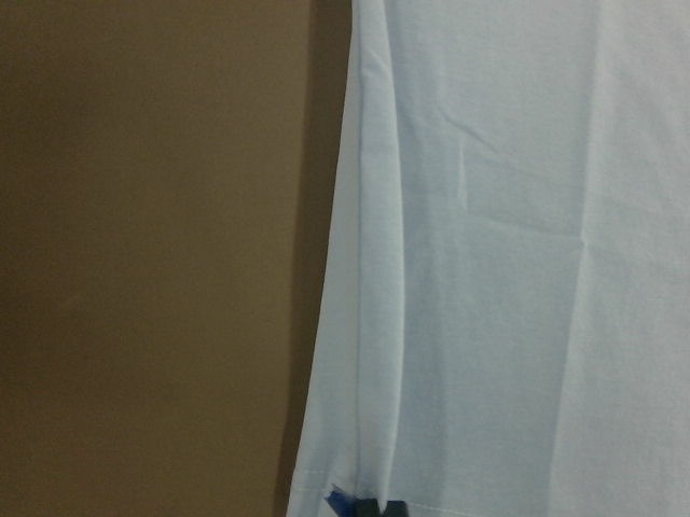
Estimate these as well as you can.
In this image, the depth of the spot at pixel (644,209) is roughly 24cm.
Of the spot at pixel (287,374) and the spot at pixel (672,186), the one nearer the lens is the spot at pixel (287,374).
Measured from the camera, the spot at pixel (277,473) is 18cm away.
